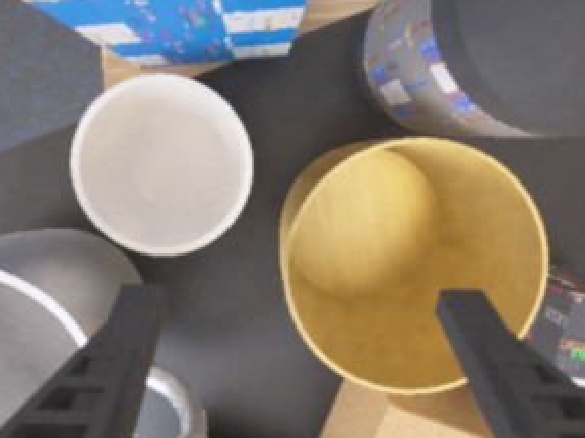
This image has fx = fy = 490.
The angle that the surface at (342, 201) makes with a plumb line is 90°.
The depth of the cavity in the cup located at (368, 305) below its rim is 3.0 inches.
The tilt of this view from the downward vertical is 11°.
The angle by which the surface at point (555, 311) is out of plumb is 0°.
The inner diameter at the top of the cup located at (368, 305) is 3.0 inches.
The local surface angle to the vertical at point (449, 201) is 4°.
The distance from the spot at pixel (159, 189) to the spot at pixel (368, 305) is 4.2 inches.
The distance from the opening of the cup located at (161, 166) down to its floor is 1.6 inches.
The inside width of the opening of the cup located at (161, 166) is 2.3 inches.
